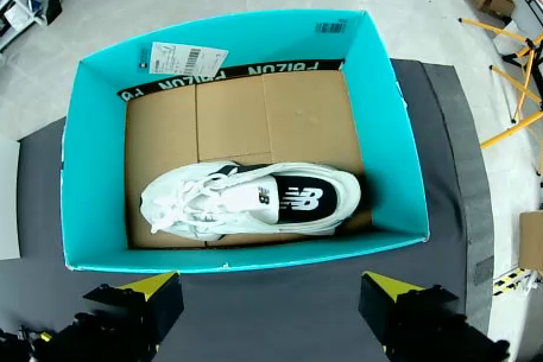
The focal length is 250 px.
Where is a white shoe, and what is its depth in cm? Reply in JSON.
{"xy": [204, 201], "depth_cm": 28.9}
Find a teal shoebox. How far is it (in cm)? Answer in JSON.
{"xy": [279, 40], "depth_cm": 30.6}
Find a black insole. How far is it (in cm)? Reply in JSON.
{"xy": [308, 198], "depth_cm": 31.8}
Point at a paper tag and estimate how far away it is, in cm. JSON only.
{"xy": [171, 58], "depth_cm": 30.5}
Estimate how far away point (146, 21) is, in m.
1.346
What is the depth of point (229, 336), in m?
0.343
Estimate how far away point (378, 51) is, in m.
0.248
